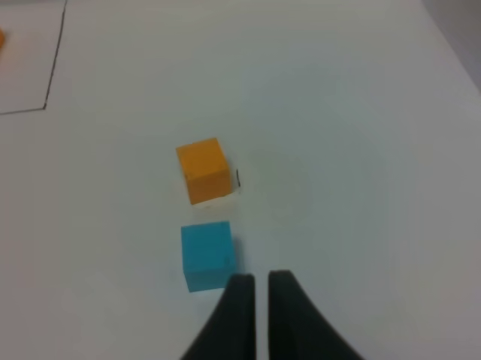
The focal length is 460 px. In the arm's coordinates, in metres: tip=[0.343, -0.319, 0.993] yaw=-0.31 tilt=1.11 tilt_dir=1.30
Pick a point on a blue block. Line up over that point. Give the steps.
Blue block: at (209, 265)
Where the gripper would land: below the image
Gap right in the image ≈ -0.035 m
Gap up in the image ≈ 0.122 m
Image right, in the arm's axes = (cos(yaw), sin(yaw)) = (cos(-0.31), sin(-0.31)) = (0.952, -0.305)
Image up, in the arm's axes = (-sin(yaw), cos(yaw)) = (0.305, 0.952)
Move = gap right · image right + gap up · image up = -0.035 · (0.952, -0.305) + 0.122 · (0.305, 0.952) = (0.004, 0.127) m
Target = tip + move = (0.343, -0.319) + (0.004, 0.127) = (0.347, -0.192) m
Distance to move = √(0.004² + 0.127²) = 0.127 m
Lined up before moving (within 0.02 m)? 0.127 ≥ 0.02, so no
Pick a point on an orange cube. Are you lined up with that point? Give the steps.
Orange cube: at (203, 160)
Where the gripper would land: below the image
Gap right in the image ≈ -0.042 m
Gap up in the image ≈ 0.224 m
Image right, in the arm's axes = (cos(yaw), sin(yaw)) = (cos(-0.31), sin(-0.31)) = (0.952, -0.305)
Image up, in the arm's axes = (-sin(yaw), cos(yaw)) = (0.305, 0.952)
Move = gap right · image right + gap up · image up = -0.042 · (0.952, -0.305) + 0.224 · (0.305, 0.952) = (0.028, 0.226) m
Target = tip + move = (0.343, -0.319) + (0.028, 0.226) = (0.371, -0.093) m
Distance to move = √(0.028² + 0.226²) = 0.228 m
Lined up (within 0.02 m)? 0.228 ≥ 0.02, so no
